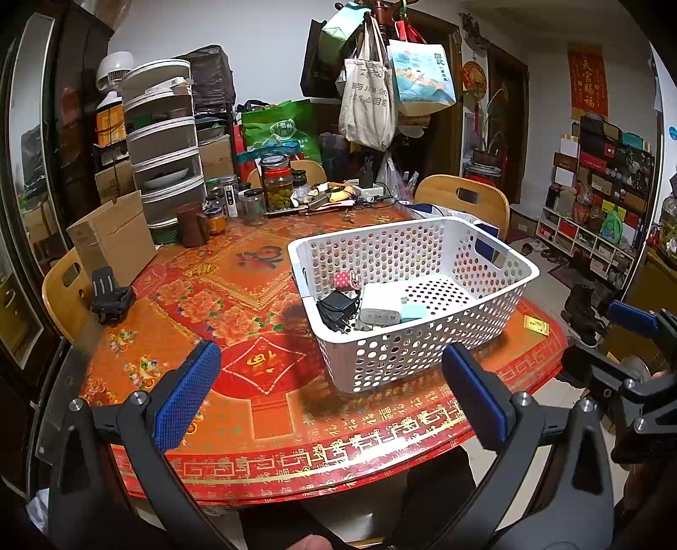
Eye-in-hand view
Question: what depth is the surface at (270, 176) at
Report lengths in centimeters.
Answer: 79.1

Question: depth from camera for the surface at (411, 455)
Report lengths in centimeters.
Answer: 21.7

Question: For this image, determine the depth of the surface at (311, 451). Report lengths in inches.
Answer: 9.1

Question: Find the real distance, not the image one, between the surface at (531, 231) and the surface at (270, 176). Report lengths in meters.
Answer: 2.860

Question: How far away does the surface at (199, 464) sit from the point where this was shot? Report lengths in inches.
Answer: 8.0

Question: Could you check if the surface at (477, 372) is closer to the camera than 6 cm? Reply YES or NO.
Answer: NO.

